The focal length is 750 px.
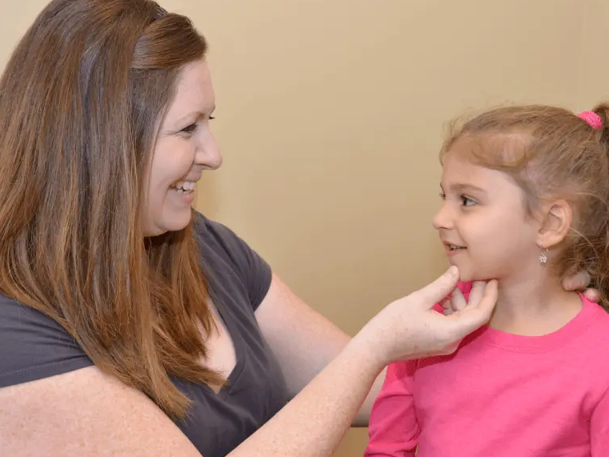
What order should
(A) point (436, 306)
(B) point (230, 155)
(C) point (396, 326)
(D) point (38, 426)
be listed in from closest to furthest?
(D) point (38, 426) → (C) point (396, 326) → (A) point (436, 306) → (B) point (230, 155)

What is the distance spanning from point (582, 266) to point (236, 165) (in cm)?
81

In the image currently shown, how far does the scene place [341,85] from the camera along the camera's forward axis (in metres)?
1.80

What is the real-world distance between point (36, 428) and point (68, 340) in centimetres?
12

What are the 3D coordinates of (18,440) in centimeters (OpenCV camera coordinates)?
(-37, 27, 96)

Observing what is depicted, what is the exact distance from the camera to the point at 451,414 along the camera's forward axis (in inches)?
47.8

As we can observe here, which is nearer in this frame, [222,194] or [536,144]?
[536,144]

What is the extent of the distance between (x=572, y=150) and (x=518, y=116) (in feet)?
0.34

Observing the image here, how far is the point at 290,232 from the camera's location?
1.82 m

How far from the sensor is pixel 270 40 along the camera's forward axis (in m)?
1.69

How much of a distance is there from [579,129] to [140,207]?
2.32ft

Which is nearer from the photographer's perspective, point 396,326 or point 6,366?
point 6,366

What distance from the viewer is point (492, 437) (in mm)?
1158

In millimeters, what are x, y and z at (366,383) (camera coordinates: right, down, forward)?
(94, 238, 1144)

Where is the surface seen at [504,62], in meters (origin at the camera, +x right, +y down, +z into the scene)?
(0.53, -0.44, 1.99)

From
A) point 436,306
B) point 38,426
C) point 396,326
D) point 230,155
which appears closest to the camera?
point 38,426

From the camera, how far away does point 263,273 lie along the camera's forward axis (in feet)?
5.01

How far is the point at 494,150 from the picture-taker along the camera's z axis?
3.87ft

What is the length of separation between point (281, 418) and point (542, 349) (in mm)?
426

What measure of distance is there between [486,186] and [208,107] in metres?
0.46

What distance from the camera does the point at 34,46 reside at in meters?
1.09

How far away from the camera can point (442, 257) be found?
201cm

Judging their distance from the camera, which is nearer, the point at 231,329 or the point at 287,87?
the point at 231,329
